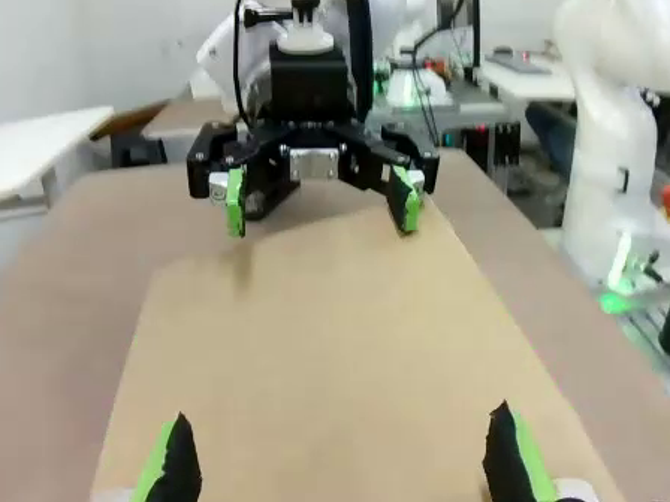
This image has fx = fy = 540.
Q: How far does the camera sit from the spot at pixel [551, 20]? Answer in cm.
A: 296.5 centimetres
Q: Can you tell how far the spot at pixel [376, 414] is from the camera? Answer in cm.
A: 19.6 centimetres
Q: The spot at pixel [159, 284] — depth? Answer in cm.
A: 32.8 centimetres
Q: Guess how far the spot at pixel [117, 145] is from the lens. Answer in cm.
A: 273.1 centimetres
